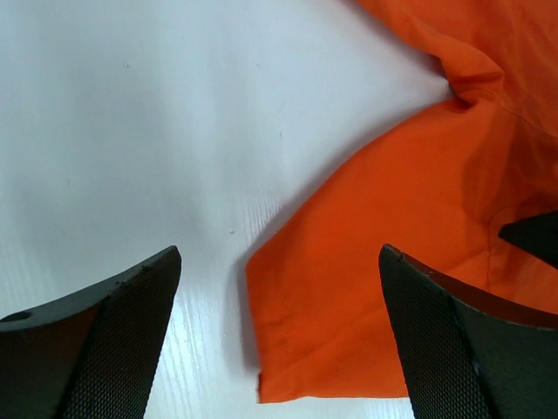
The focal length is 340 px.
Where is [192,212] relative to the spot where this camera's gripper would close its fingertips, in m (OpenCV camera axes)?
(-0.052, -0.015, 0.063)

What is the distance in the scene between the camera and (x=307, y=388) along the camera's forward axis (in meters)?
0.238

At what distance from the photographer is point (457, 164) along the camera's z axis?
0.279 metres

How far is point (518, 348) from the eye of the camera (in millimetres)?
60

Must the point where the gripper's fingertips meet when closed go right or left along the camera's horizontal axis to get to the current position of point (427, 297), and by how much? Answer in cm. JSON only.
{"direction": "right", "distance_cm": 4.5}

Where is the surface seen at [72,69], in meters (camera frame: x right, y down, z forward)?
(-0.114, -0.077, 0.189)

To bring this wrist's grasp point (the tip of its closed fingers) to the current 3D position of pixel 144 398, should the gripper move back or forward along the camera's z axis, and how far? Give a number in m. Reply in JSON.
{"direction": "back", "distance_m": 0.039}

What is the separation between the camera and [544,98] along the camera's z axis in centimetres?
31.6

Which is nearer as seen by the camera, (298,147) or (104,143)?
(104,143)

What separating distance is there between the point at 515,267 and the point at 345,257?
7.26 inches

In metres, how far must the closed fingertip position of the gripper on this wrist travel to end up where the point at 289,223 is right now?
0.086

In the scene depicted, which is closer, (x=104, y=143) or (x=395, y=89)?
(x=104, y=143)

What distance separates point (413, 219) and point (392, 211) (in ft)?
0.076

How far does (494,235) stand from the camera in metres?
0.298

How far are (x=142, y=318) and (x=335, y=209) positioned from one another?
6.21 inches

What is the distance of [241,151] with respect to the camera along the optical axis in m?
0.223

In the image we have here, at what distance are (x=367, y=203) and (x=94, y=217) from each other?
0.587ft

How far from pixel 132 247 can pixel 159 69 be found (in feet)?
0.354

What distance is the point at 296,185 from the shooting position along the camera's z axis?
23.8cm

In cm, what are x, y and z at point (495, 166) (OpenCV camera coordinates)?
(19.0, -3.6, 29.3)

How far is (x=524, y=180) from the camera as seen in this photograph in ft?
0.997

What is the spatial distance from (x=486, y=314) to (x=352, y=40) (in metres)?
0.235

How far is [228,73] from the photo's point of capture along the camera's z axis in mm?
220

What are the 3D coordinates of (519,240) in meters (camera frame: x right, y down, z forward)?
(0.192, 0.026, 0.265)
